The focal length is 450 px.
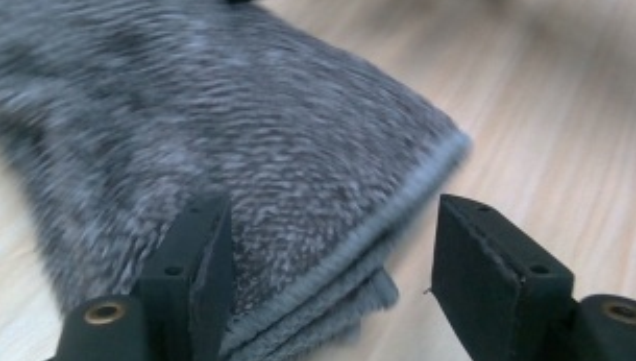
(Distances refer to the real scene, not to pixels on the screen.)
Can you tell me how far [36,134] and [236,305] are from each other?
0.185 ft

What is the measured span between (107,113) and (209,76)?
0.02 meters

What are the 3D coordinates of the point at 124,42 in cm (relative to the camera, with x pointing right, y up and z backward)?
(-4.3, 3.1, -9.9)

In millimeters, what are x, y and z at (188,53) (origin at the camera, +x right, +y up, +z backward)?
(-29, 29, -102)

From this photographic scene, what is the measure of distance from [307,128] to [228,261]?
3.5 cm

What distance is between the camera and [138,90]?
9.8 centimetres

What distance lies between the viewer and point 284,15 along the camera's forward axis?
18.2 cm

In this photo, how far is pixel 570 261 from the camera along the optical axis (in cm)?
16.5

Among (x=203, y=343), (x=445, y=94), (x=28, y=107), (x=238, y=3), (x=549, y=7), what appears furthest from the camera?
(x=549, y=7)

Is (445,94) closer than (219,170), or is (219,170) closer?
(219,170)

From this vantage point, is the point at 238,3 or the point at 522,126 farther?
the point at 522,126

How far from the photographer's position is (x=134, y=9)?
4.00 inches

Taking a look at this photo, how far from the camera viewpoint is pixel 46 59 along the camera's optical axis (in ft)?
0.31

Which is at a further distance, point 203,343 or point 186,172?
point 186,172

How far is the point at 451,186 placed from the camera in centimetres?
16.5

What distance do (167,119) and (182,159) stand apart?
0.01 metres

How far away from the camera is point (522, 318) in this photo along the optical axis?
6.8cm

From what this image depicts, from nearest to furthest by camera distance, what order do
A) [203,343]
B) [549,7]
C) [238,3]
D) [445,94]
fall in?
1. [203,343]
2. [238,3]
3. [445,94]
4. [549,7]

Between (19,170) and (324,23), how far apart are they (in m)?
0.12

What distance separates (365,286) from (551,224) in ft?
0.34

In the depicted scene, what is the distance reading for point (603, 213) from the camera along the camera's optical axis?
0.596 feet

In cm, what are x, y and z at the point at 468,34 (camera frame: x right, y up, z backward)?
(6.7, 6.6, -21.1)

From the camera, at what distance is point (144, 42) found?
0.330 feet
